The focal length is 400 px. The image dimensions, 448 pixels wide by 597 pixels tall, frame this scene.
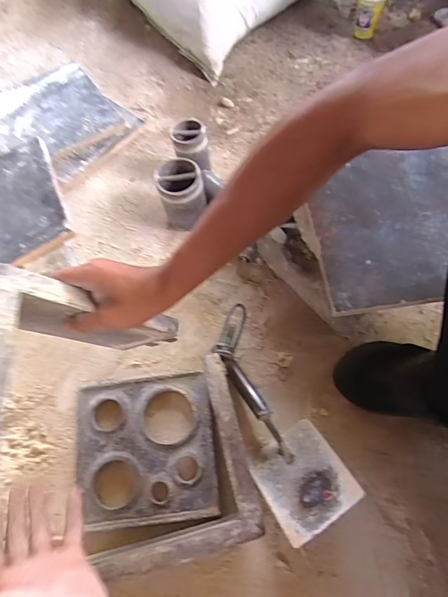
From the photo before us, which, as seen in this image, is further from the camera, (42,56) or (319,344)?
(42,56)

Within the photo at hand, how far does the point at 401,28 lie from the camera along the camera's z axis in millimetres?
951

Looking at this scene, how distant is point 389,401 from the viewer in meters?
0.57

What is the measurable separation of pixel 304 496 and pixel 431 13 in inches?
43.96

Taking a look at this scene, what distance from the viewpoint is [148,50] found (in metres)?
0.91

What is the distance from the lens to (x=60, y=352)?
0.66m

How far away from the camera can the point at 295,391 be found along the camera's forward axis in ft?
2.00

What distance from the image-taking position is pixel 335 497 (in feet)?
1.64

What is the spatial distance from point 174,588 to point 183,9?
3.290 feet

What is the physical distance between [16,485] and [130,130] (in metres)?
0.66

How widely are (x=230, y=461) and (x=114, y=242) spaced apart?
44.2cm

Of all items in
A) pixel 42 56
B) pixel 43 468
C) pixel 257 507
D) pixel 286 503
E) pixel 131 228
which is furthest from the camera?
pixel 42 56

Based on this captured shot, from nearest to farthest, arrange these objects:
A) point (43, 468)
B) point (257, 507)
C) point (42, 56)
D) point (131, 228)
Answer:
point (257, 507), point (43, 468), point (131, 228), point (42, 56)

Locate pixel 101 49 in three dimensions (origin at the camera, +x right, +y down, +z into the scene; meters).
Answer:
(-0.286, -0.581, 0.941)

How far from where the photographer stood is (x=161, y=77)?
2.944 ft

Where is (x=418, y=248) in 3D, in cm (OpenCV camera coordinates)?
(24.5, -6.3, 50.7)

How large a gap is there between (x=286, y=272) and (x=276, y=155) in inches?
12.19

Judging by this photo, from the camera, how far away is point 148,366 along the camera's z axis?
0.64 metres

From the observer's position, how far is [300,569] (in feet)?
1.71

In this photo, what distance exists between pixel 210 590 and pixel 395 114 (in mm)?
577

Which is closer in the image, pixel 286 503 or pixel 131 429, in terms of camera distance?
pixel 286 503

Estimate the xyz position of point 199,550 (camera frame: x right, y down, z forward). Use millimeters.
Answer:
(-27, 277, 443)
